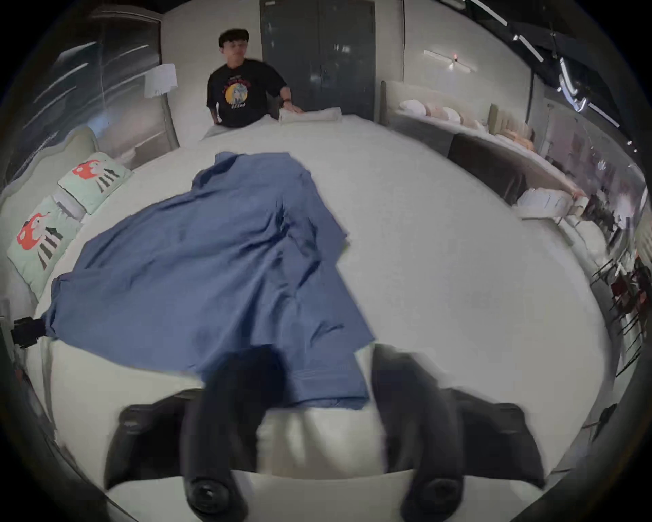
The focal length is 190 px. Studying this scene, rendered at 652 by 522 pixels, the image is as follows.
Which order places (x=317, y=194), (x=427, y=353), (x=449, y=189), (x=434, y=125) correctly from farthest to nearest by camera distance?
(x=434, y=125) → (x=449, y=189) → (x=317, y=194) → (x=427, y=353)

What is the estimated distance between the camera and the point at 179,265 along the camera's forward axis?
0.18m

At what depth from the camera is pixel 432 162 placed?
1.245 ft

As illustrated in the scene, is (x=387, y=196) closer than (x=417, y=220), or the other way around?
(x=417, y=220)

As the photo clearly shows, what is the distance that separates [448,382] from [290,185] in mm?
290

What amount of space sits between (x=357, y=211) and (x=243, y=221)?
14.0 cm

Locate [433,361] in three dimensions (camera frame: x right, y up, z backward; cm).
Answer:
(7.7, -7.2, -11.3)

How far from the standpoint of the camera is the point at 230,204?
0.801ft

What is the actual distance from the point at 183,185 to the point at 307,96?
8.244 feet

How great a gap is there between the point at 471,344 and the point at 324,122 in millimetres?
944

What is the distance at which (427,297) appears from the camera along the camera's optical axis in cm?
14.9

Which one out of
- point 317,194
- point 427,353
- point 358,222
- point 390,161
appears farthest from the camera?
point 390,161

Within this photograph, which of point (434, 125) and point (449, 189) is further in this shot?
point (434, 125)

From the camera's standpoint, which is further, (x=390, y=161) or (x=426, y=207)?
(x=390, y=161)

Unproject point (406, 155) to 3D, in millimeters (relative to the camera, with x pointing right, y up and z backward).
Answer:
(197, 262, -400)

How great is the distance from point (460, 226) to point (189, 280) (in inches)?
13.00

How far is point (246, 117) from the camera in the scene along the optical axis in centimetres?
100.1

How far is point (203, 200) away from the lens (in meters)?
0.26

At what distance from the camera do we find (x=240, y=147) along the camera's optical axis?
0.51 metres

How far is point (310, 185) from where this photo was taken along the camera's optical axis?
264 mm

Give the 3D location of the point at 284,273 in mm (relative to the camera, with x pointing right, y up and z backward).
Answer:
(-34, -9, -159)

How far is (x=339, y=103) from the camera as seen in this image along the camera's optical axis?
2025mm
